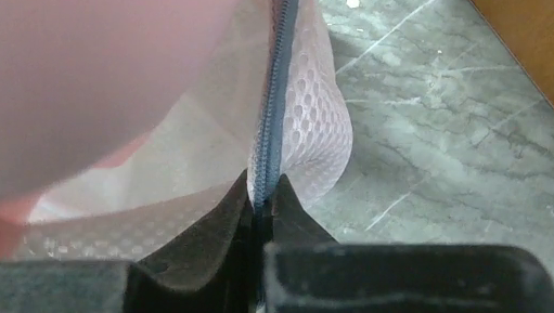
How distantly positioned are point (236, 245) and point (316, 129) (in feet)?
0.22

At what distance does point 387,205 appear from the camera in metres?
0.26

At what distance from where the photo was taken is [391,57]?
255mm

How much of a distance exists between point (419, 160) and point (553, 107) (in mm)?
71

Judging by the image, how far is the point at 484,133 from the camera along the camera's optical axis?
243mm

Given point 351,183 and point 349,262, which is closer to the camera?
point 349,262

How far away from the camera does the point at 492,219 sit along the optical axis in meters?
0.24

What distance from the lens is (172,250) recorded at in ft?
0.28

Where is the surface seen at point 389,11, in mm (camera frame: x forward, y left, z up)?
(256, -63, 81)

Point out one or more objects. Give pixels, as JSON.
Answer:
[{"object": "bra", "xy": [33, 8]}]

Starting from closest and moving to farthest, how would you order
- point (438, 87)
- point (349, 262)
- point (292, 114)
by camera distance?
point (349, 262) → point (292, 114) → point (438, 87)

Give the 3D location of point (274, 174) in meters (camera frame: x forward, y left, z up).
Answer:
(0.125, 0.001, -0.005)

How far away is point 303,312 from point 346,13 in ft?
0.82

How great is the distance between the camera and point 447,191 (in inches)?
9.74

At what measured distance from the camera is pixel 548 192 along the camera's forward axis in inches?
9.28

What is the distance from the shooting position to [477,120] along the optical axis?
244 mm

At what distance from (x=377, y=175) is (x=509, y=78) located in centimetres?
8.5

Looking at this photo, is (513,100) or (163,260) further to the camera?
(513,100)
